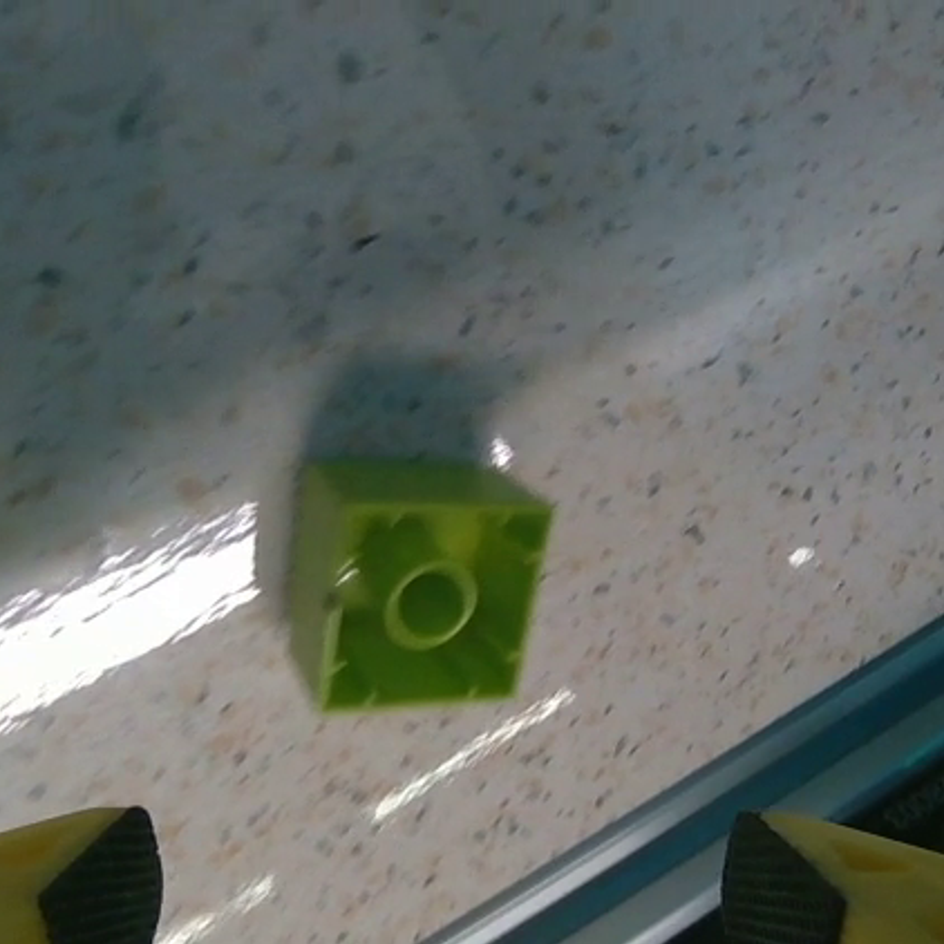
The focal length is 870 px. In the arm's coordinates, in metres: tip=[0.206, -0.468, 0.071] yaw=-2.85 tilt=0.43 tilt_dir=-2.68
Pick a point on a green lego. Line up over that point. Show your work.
Green lego: pixel (419, 582)
Where the gripper would land: (341, 695)
Gap right in the picture ≈ 0.014 m
Gap up in the picture ≈ 0.014 m
Picture right, in the arm's axes = (cos(yaw), sin(yaw)) = (cos(-2.85), sin(-2.85)) = (-0.958, -0.287)
Picture up, in the arm's axes = (-sin(yaw), cos(yaw)) = (0.287, -0.958)
Move = gap right × picture right + gap up × picture up = 0.014 × (-0.958, -0.287) + 0.014 × (0.287, -0.958) = (-0.009, -0.017) m
Target = tip + move = (0.206, -0.468) + (-0.009, -0.017) = (0.197, -0.485) m
Distance to move = √((-0.009)² + (-0.017)²) = 0.019 m
Lined up already (within 0.02 m)? 0.019 < 0.02, so yes
